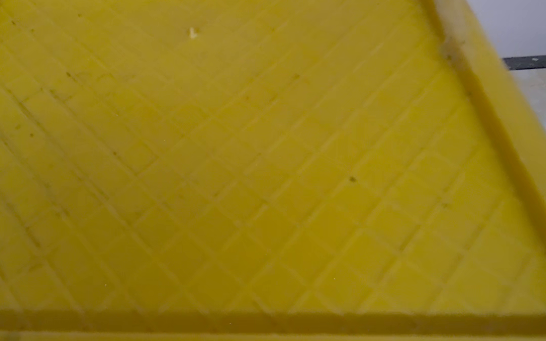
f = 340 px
Question: Compare the depth of the point at x=84, y=158 and the point at x=479, y=57; which is closer to the camera? Answer in a sentence.
Answer: Depth-wise, of the point at x=84, y=158 and the point at x=479, y=57, the nearer is the point at x=84, y=158.

Question: Compare the depth of the point at x=236, y=232 and the point at x=154, y=86; which is closer to the camera? Answer in a sentence.
Answer: Depth-wise, of the point at x=236, y=232 and the point at x=154, y=86, the nearer is the point at x=236, y=232.

Question: please estimate depth for the point at x=388, y=169
Answer in a sentence.
Answer: The point at x=388, y=169 has a depth from the camera of 98 millimetres.

